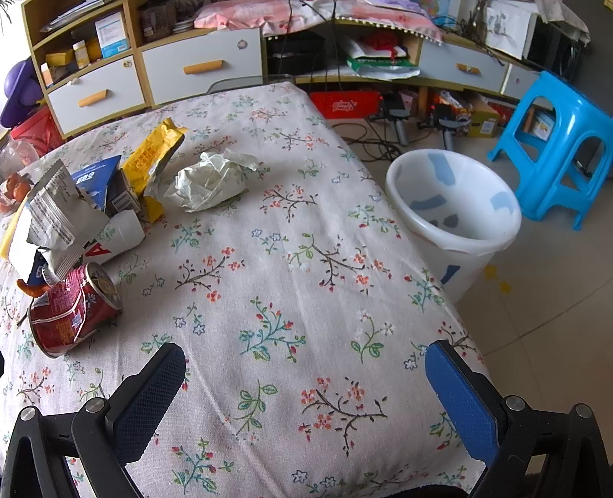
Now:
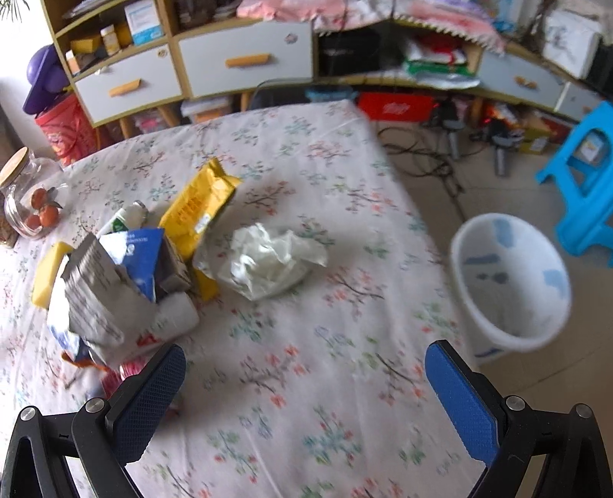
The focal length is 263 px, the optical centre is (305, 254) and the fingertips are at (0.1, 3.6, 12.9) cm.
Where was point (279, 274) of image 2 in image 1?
[216, 183]
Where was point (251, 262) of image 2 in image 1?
[190, 169]
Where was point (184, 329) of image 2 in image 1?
[130, 245]
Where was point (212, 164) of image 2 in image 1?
[166, 121]
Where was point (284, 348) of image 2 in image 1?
[221, 249]
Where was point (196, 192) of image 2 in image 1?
[151, 144]
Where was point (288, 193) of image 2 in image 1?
[231, 143]
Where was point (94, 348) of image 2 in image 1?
[46, 254]
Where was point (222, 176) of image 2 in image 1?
[174, 128]
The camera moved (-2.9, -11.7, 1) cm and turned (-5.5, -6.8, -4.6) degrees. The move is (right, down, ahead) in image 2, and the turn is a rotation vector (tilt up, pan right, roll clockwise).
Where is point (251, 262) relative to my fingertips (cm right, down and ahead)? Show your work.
Match in image 1: (190, 169)
Lens distortion: too large to triangulate
Depth by eye ≈ 22.2 cm
Right of the camera = (x − centre x) × depth ÷ focal length = (251 − 305) × 22.2 ÷ 263 = -4.6 cm
Down from the camera = (y − centre y) × depth ÷ focal length = (262 − 254) × 22.2 ÷ 263 = 0.7 cm
From the fingertips = (right, down, depth) − fingertips = (-4.6, 0.7, 22.2) − (0.1, 3.6, 12.9) = (-4.7, -2.9, 9.3) cm
If I closed now, would that point be between the fingertips? no
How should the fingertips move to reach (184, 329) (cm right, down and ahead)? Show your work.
Match in image 1: (130, 245)
Lens distortion: too large to triangulate
Depth by eye ≈ 22.9 cm
Right of the camera ≈ -11.9 cm
Down from the camera ≈ 7.4 cm
From the fingertips = (right, down, depth) − fingertips = (-11.9, 7.4, 22.9) − (0.1, 3.6, 12.9) = (-12.0, 3.8, 10.0) cm
If I closed now, would that point be between the fingertips? no
